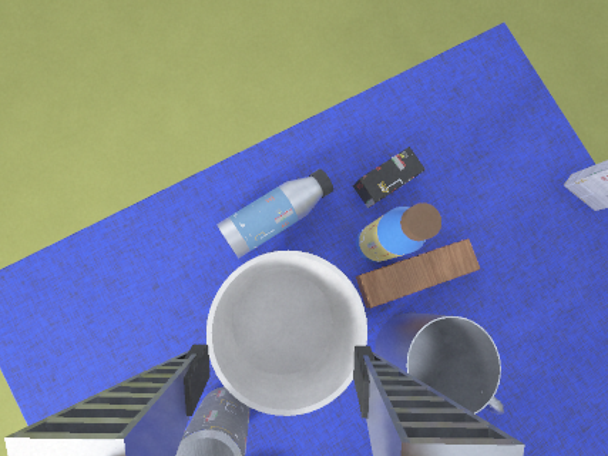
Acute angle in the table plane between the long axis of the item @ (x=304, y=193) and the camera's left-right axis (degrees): 34
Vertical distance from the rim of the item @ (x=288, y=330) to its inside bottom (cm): 9.2
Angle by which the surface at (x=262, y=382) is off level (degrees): 82
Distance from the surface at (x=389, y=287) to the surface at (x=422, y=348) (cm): 8.1
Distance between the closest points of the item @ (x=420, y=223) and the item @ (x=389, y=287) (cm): 0.7
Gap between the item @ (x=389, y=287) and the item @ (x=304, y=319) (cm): 3.2
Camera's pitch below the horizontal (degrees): 78
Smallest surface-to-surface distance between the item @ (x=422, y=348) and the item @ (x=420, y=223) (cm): 6.3
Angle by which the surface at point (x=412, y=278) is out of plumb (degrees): 90
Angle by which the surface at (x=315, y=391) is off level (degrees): 86
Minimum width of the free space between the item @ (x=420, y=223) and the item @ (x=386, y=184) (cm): 2.1
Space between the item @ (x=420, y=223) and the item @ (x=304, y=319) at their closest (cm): 4.9
